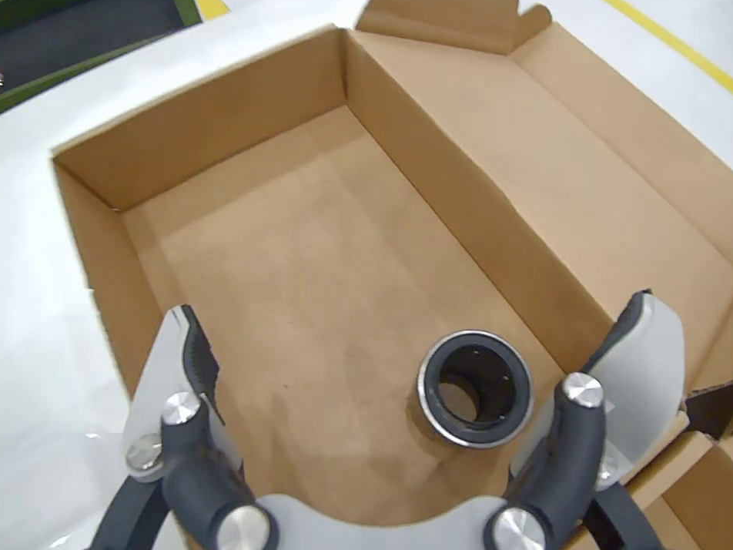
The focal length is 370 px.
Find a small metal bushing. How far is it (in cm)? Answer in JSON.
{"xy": [473, 380], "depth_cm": 20.4}
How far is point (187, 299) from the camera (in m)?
0.25
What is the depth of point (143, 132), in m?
0.24
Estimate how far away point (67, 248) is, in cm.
27.0
